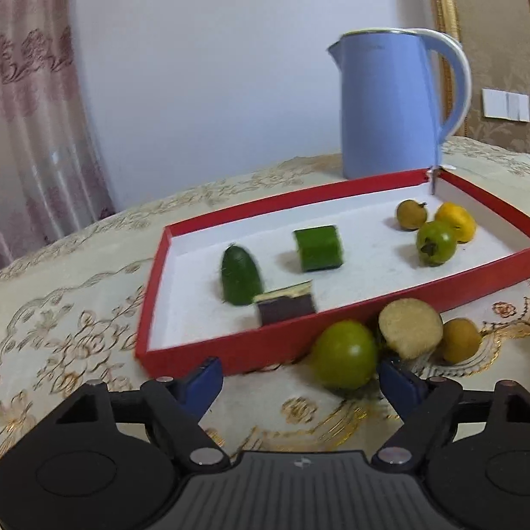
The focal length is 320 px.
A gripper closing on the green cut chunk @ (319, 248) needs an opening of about 3.3 centimetres.
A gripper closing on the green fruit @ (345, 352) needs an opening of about 3.3 centimetres.
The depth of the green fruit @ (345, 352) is 15.2 centimetres.
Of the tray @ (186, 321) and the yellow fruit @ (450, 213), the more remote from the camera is the yellow fruit.
